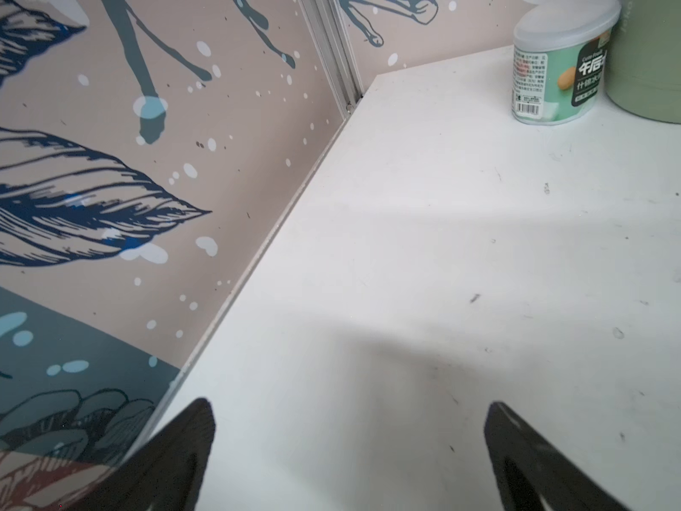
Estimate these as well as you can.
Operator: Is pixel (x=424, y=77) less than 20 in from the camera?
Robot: yes
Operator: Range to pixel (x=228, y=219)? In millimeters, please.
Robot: Estimated at 343 mm.
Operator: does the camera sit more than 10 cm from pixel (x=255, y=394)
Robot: yes
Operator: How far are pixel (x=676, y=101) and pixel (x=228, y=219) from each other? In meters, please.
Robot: roughly 0.402 m
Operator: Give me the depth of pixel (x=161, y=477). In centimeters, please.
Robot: About 7.4 cm from the camera.
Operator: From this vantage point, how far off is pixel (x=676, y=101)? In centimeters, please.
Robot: Depth: 18.8 cm.
